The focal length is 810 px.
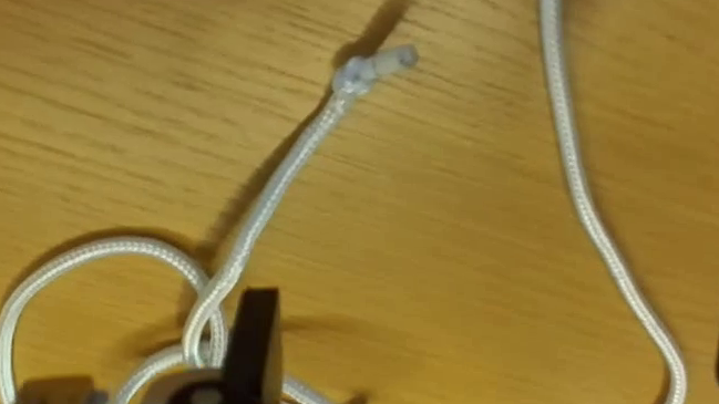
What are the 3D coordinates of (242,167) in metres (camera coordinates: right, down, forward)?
(-0.037, -0.011, 0.254)

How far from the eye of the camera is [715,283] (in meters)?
0.28

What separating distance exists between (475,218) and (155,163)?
0.337ft

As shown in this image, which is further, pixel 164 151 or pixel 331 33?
pixel 164 151

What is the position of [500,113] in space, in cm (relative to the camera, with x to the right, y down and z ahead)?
(4.2, -2.6, 24.2)

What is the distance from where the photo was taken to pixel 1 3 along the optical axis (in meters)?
0.23

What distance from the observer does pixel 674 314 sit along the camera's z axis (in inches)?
11.17

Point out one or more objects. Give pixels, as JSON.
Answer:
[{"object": "rope", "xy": [555, 32]}]

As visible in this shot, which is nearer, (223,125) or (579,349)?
(223,125)

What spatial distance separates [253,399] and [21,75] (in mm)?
163

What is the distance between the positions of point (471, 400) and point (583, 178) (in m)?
0.10

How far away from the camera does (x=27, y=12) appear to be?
0.748ft

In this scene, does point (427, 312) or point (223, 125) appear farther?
point (427, 312)

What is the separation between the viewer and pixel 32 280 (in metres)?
0.28

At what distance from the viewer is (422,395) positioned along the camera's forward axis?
30.6cm

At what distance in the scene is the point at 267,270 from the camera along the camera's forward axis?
10.83 inches

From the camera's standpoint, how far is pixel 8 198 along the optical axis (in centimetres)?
26.1

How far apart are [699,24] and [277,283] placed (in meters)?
0.15
